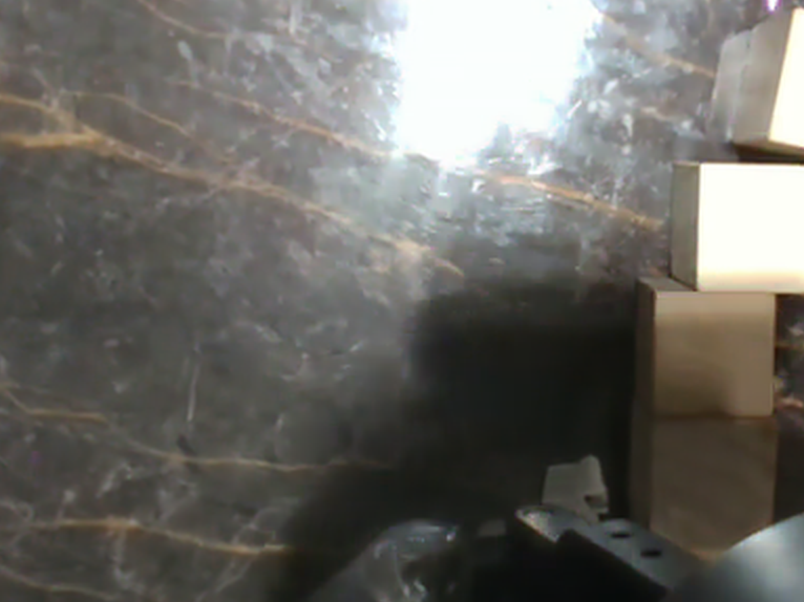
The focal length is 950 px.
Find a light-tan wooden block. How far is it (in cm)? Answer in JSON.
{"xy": [706, 330], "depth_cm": 21.9}
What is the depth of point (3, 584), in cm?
24.4
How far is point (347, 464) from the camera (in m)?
0.246
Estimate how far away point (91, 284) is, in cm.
23.7
